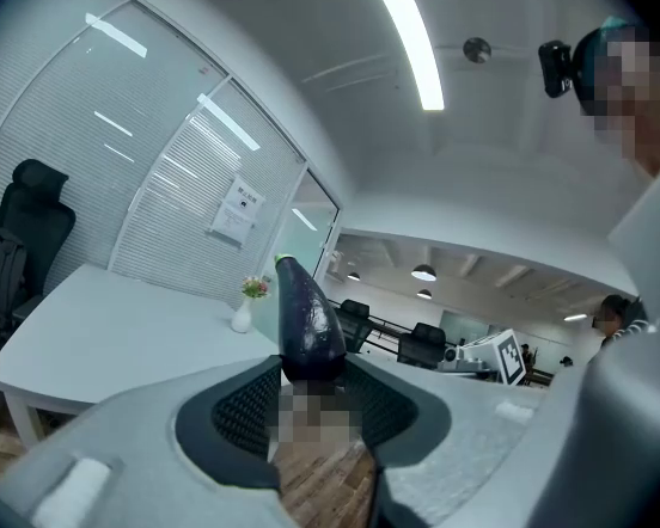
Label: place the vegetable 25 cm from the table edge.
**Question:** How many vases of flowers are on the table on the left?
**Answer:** There is one vase of flowers.

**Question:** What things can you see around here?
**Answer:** There is an eggplant held in a gripper, a white table, a small vase of flowers, black office chairs, glass partitions and hanging lamps.

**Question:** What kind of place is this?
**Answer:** An office

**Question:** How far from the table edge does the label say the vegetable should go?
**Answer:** 25 cm

**Question:** How far back from the lens is the surface at (377,190)? A rough figure will do.
**Answer:** 2.7 meters

